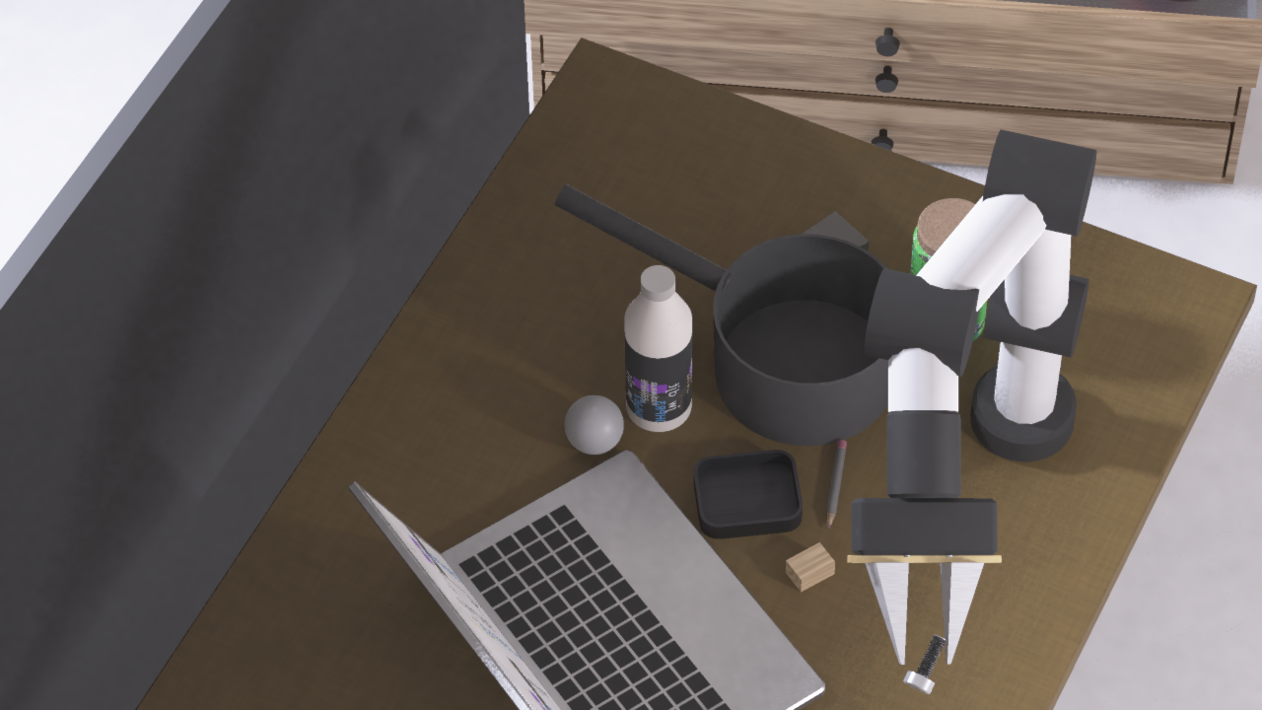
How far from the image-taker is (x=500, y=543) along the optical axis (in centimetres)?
323.0

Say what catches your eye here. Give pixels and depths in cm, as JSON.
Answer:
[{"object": "laptop", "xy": [606, 603], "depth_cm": 319.2}, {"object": "bolt", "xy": [926, 667], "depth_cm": 285.5}]

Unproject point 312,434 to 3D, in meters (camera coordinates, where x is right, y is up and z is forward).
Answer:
(-0.303, -0.075, 3.504)

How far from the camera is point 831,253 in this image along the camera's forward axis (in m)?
3.34

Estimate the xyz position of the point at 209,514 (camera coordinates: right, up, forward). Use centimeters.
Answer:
(-38.1, -14.4, 333.4)

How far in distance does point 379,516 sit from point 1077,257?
765 mm

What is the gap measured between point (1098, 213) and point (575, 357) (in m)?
1.27

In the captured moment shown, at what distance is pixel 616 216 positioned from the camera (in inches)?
130.55

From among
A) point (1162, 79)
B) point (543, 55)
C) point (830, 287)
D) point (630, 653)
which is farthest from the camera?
point (543, 55)

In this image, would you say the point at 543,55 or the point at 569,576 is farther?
the point at 543,55

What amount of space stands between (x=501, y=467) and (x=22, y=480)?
515 mm

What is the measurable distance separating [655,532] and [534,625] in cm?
14.2

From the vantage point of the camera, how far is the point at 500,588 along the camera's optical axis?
320.3 centimetres

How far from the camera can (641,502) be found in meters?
3.25

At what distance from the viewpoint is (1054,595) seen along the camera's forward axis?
3208mm

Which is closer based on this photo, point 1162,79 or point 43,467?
point 43,467

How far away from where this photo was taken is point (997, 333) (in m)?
3.17

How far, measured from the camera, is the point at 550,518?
3246 millimetres
